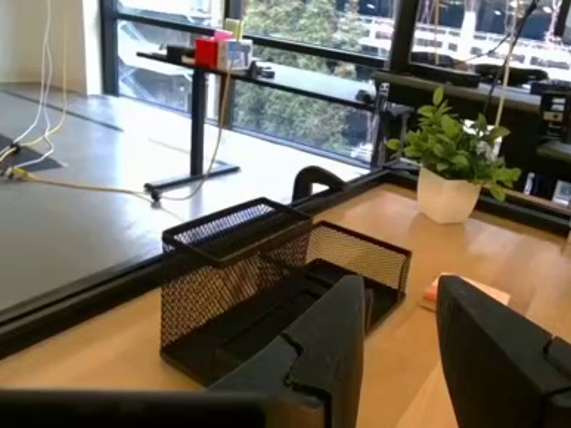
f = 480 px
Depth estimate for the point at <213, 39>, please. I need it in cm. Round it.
240 cm
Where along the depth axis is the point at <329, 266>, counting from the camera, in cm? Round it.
49 cm
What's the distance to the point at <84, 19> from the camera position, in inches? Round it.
169 in
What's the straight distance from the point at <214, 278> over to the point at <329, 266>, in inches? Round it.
7 in
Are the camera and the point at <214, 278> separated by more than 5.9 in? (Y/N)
Y
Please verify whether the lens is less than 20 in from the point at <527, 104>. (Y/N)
N
